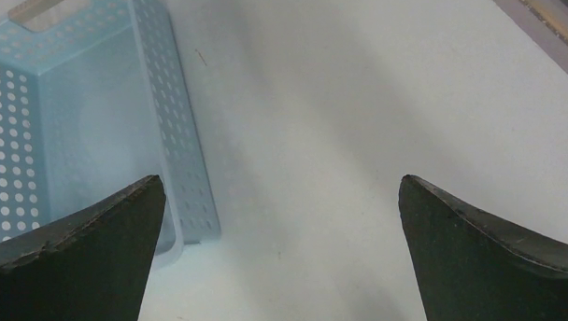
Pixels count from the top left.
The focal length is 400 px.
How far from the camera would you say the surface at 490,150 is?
The camera sees the surface at 490,150 at a depth of 31 centimeters.
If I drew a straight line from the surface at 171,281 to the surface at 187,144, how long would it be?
The direct distance between the surface at 171,281 and the surface at 187,144 works out to 13 centimeters.
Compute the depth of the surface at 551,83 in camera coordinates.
Seen from the camera, the surface at 551,83 lies at a depth of 31 centimeters.
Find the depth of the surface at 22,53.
The surface at 22,53 is at a depth of 44 centimeters.
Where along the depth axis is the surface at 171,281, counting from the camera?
The camera is separated from the surface at 171,281 by 38 centimeters.
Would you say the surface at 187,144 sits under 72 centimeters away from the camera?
Yes.
